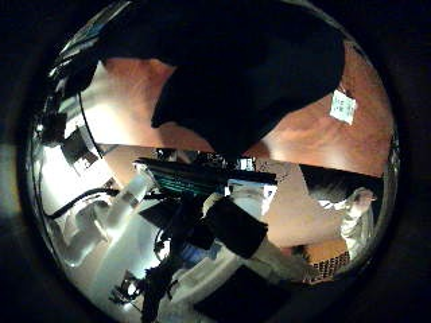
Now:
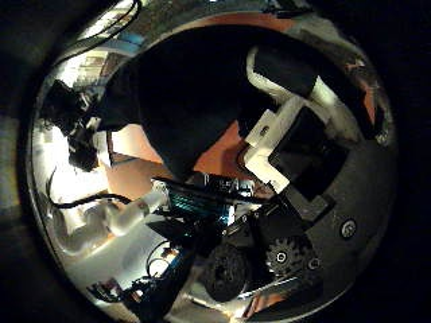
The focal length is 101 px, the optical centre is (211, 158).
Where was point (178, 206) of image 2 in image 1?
[167, 188]
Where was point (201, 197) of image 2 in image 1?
[188, 177]
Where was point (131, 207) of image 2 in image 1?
[118, 201]
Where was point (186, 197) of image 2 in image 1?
[173, 178]
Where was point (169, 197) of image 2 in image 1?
[155, 179]
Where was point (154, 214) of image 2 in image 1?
[146, 200]
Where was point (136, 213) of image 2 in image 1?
[124, 206]
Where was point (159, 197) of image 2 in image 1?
[144, 182]
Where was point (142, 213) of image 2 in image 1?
[129, 205]
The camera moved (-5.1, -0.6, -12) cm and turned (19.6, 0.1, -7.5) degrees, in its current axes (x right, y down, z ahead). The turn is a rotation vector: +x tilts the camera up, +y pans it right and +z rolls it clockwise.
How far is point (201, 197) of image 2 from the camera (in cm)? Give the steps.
In image 1: (188, 177)
Lens distortion: small
Without the rotation = (188, 177) rotated by (-19.6, -0.1, 7.5) degrees = (180, 213)
Parallax in x = 180 - 201 = -21 px
Pixels from centre = 180 - 211 = -31 px
Depth = (focal length * move right - pixels from centre * move ahead) / parallax = (101 * (-5.1) - (-31) * (-12)) / (-21) = (-515.1 - 372) / (-21) = -887.1 / (-21) = 42.2 cm
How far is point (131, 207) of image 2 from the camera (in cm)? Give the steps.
In image 1: (118, 201)
Lens distortion: too large to triangulate
Depth by eye: about 34.3 cm
